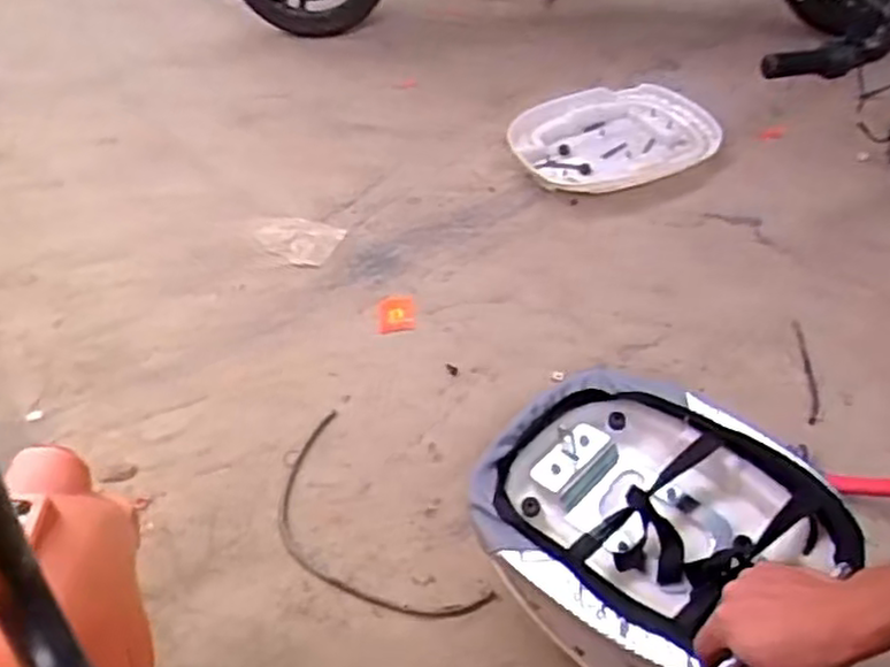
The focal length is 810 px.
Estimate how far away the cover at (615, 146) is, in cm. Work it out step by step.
Endpoints: (517, 159), (712, 116)
Actual size: about 35.9 cm
Apparent size = sqrt((712 - 517)^2 + (159 - 116)^2) = 200 px
Distance from the camera = focal length * actual size / apparent size = 810 * 35.9 / 200 = 145.4 cm
